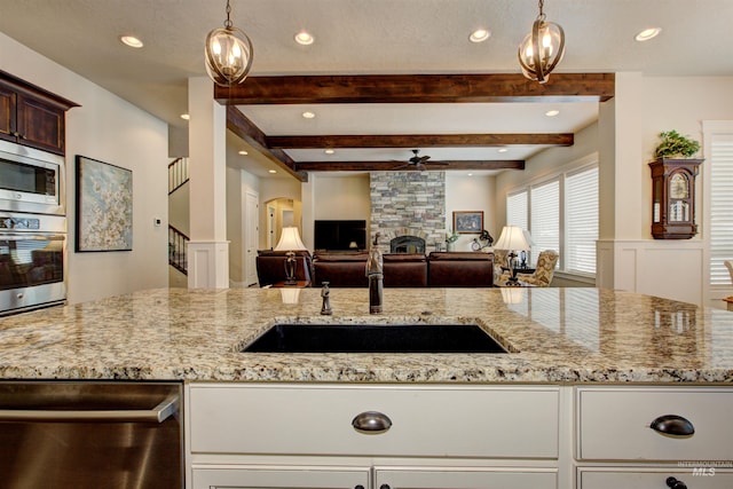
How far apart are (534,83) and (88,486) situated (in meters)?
4.25

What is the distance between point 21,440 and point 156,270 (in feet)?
15.7

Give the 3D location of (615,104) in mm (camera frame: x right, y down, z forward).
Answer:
(2538, -1424, 3619)

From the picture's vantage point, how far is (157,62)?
11.0 ft

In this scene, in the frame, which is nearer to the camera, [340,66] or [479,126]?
[340,66]

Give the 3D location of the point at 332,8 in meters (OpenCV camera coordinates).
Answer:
(-0.25, -1.72, 2.58)

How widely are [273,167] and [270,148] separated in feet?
6.36

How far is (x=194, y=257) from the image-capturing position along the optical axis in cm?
369

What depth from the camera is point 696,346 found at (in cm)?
87

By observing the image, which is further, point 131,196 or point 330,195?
point 330,195

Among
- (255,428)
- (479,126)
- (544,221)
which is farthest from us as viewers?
(544,221)

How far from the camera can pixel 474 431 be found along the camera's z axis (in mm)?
748

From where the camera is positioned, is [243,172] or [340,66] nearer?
[340,66]

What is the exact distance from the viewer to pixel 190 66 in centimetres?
343

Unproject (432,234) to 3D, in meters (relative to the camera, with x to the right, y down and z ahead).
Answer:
(1.55, -0.24, 8.38)

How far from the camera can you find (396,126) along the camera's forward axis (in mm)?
5375

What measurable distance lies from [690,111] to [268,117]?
16.1 feet

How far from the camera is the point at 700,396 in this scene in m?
0.73

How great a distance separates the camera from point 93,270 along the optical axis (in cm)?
387

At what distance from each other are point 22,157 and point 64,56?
1.21m

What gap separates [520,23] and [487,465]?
312 cm

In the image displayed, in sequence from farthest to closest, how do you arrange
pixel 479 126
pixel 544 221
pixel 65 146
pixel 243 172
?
pixel 243 172, pixel 544 221, pixel 479 126, pixel 65 146

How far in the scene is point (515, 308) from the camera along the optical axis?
135cm
